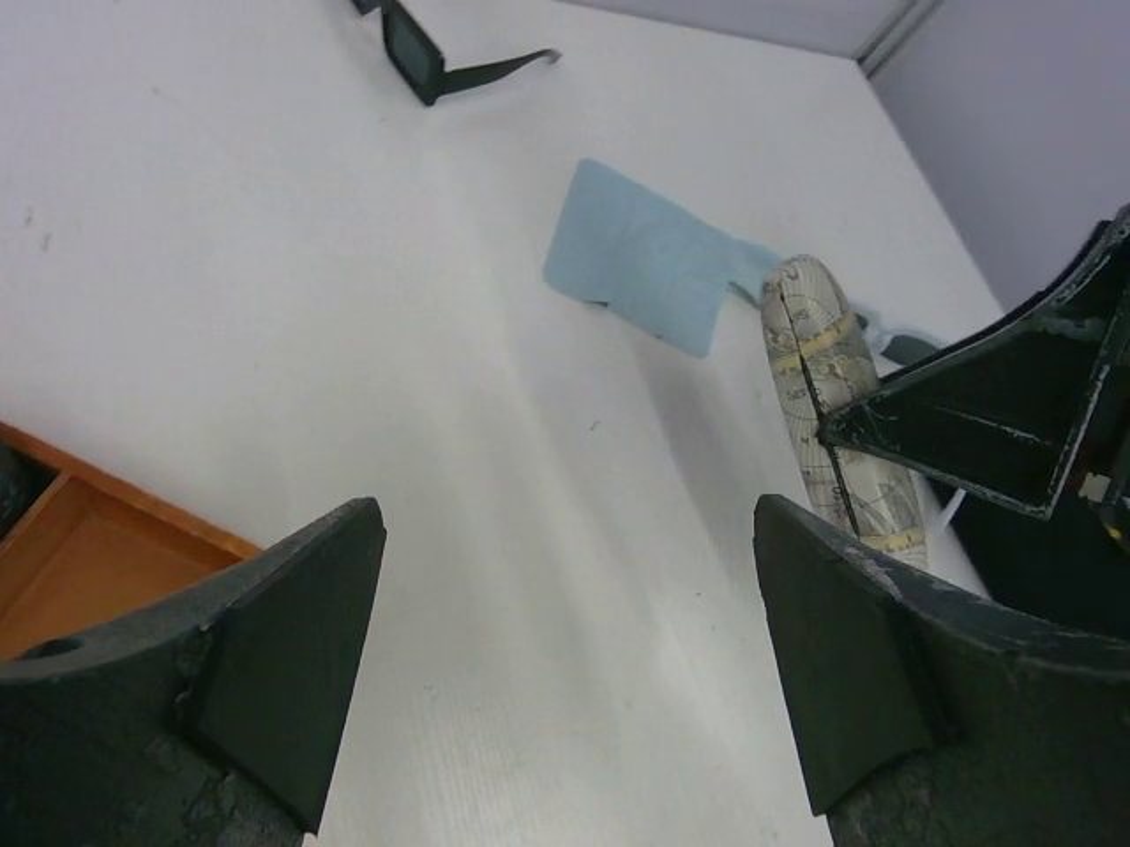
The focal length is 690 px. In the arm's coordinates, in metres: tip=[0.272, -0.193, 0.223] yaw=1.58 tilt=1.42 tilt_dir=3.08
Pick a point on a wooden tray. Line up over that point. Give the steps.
Wooden tray: pixel (96, 551)
Where the gripper would land: (386, 673)
Offset right in the picture ≈ -0.126 m
Offset up in the picture ≈ 0.039 m
Picture right, in the arm's axes = (cos(yaw), sin(yaw)) = (cos(1.58), sin(1.58)) = (-0.009, 1.000)
Picture up, in the arm's axes = (-sin(yaw), cos(yaw)) = (-1.000, -0.009)
Move = offset right × picture right + offset up × picture up = -0.126 × (-0.009, 1.000) + 0.039 × (-1.000, -0.009) = (-0.038, -0.126) m
New position = tip + move = (0.272, -0.193) + (-0.038, -0.126) = (0.234, -0.319) m
Length of the move = √((-0.038)² + (-0.126)²) = 0.132 m
Lined up before the move (within 0.02 m)? 0.132 ≥ 0.02, so no
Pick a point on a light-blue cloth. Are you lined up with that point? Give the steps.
Light-blue cloth: pixel (632, 254)
Where the gripper would land: (386, 673)
Offset right in the picture ≈ 0.135 m
Offset up in the picture ≈ 0.293 m
Picture right, in the arm's axes = (cos(yaw), sin(yaw)) = (cos(1.58), sin(1.58)) = (-0.009, 1.000)
Picture up, in the arm's axes = (-sin(yaw), cos(yaw)) = (-1.000, -0.009)
Move = offset right × picture right + offset up × picture up = 0.135 × (-0.009, 1.000) + 0.293 × (-1.000, -0.009) = (-0.294, 0.132) m
New position = tip + move = (0.272, -0.193) + (-0.294, 0.132) = (-0.022, -0.061) m
Length of the move = √((-0.294)² + 0.132²) = 0.322 m
Lined up (within 0.02 m)? 0.322 ≥ 0.02, so no
